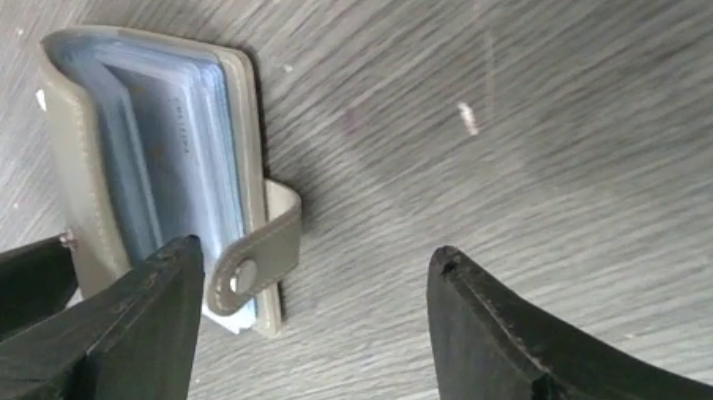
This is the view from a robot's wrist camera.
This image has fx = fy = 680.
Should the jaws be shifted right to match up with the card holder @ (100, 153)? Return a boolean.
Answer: false
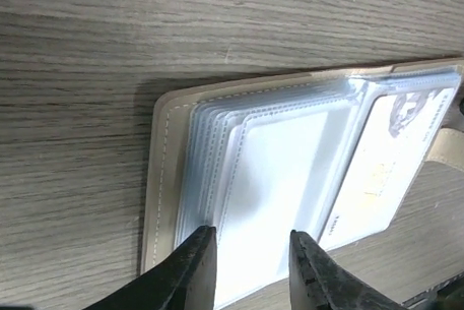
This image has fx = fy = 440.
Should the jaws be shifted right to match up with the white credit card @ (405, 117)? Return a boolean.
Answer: true
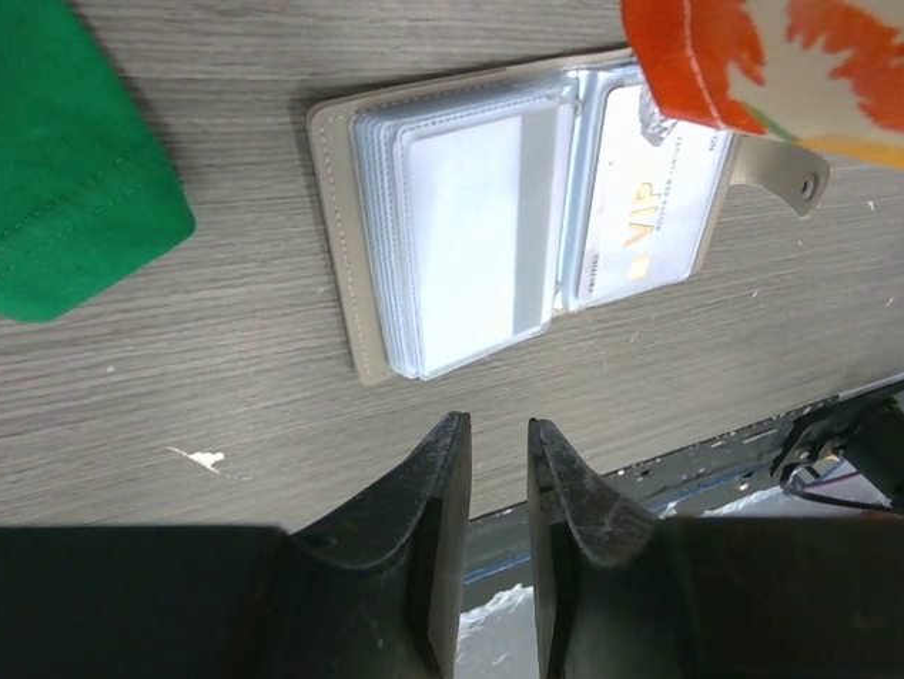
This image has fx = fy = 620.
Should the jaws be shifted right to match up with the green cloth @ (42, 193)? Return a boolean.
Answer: false
